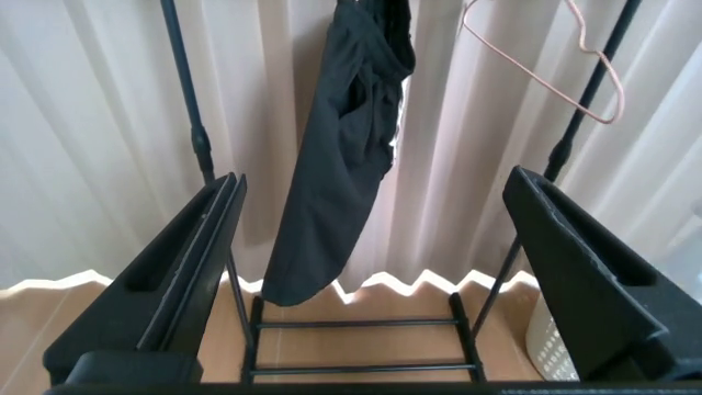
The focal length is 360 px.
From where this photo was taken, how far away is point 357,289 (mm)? It's about 1408 millimetres away.
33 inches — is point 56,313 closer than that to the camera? Nope
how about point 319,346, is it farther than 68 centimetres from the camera Yep
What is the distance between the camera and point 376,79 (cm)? I'd estimate 55.0 centimetres.
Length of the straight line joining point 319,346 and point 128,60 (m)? 1.019 metres
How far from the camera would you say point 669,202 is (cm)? It's roughly 119.4 centimetres from the lens.
